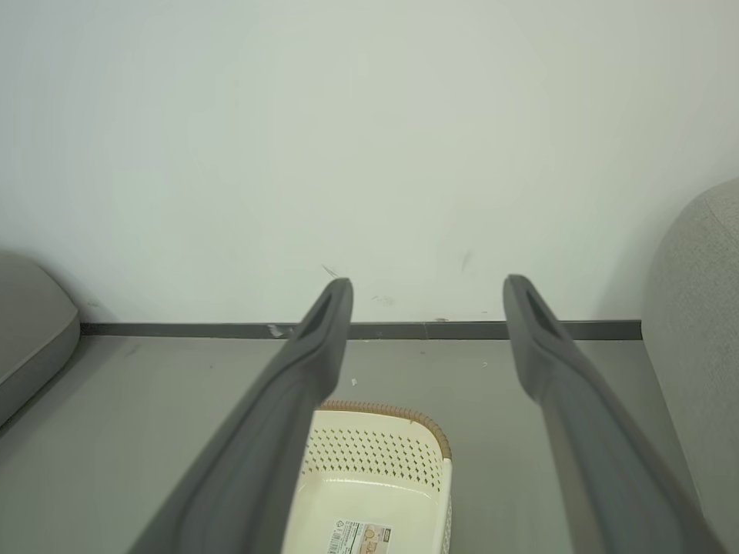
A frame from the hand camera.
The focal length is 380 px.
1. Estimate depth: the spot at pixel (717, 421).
283 millimeters, roughly.
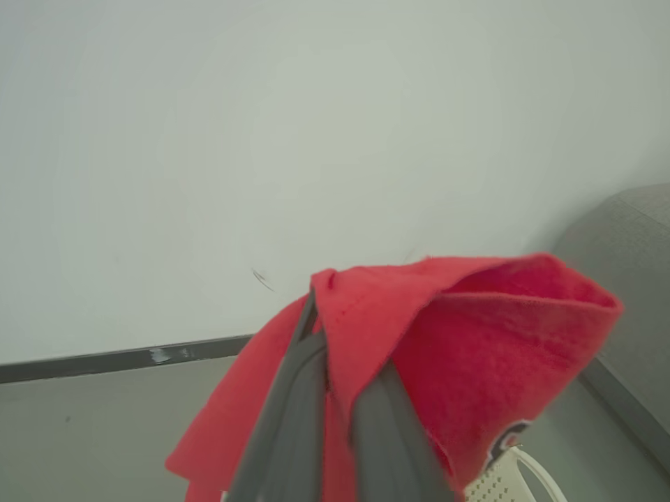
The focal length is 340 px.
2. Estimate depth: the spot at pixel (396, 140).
459 millimeters, roughly.
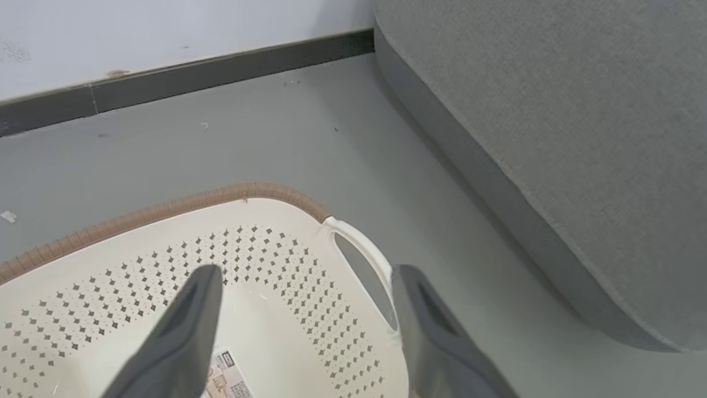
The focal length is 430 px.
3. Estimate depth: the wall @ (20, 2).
365 millimeters, roughly.
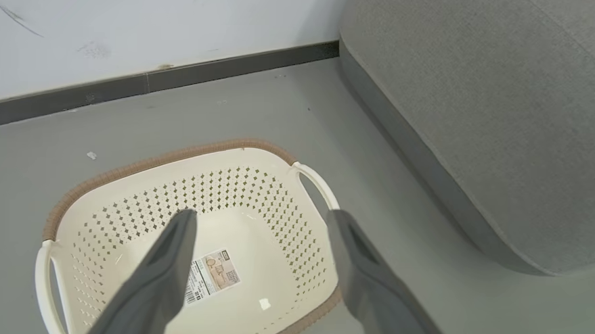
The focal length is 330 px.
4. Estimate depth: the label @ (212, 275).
446 millimeters, roughly.
